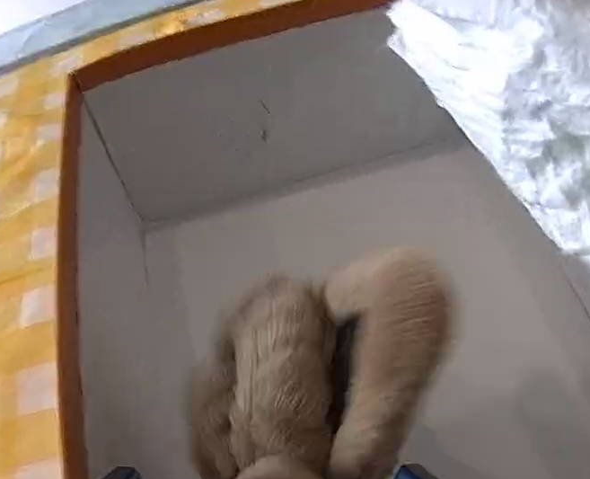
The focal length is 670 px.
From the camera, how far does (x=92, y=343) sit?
0.226 m

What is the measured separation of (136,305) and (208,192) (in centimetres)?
9.3

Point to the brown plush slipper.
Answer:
(317, 402)

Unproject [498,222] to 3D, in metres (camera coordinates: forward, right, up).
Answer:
(0.351, 0.109, 0.011)

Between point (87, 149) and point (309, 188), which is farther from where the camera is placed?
point (309, 188)

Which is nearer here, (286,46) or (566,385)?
(566,385)

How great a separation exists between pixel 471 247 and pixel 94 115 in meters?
0.206

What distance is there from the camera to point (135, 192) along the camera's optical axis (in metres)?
0.374

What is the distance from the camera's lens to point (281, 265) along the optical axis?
1.162 feet

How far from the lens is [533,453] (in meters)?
0.261

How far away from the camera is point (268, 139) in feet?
1.208

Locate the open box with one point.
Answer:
[120, 222]

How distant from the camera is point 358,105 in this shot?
366 millimetres

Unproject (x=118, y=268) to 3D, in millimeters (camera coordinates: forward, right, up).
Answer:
(304, -82, -12)

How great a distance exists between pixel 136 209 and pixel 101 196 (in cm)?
7.1

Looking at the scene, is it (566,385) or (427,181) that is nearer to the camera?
(566,385)

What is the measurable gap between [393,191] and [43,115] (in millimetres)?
301

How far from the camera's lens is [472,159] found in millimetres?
385

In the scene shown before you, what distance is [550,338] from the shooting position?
0.981 feet
